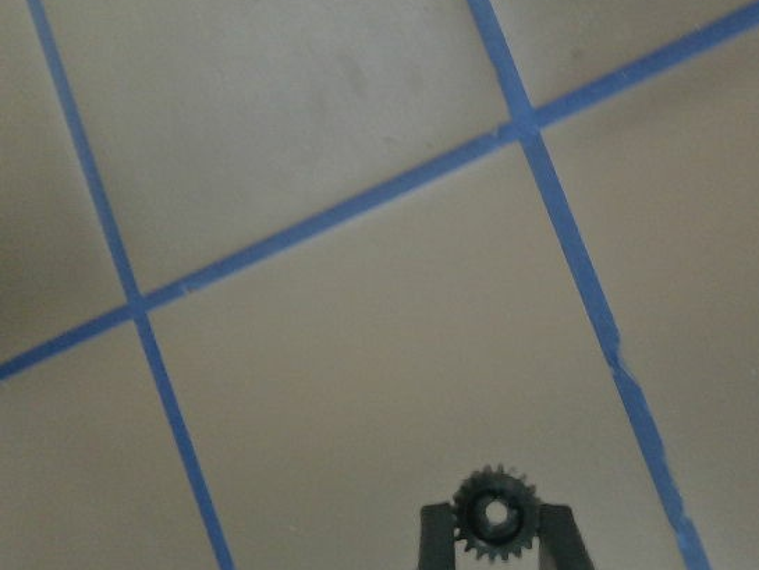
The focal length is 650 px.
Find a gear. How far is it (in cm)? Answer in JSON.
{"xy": [493, 505], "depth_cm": 17.1}
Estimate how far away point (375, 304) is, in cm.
32.7
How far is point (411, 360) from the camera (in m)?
0.32
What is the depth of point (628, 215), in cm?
28.9
